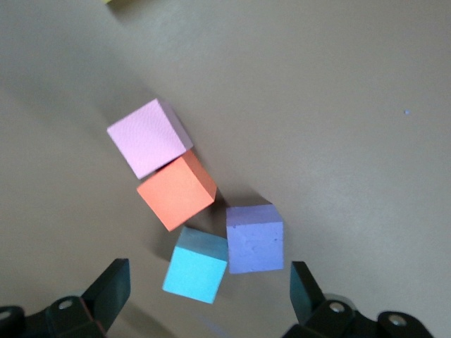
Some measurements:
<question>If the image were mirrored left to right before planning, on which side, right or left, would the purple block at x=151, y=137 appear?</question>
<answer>Right.</answer>
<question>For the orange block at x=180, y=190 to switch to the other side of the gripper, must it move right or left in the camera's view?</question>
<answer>Right.</answer>
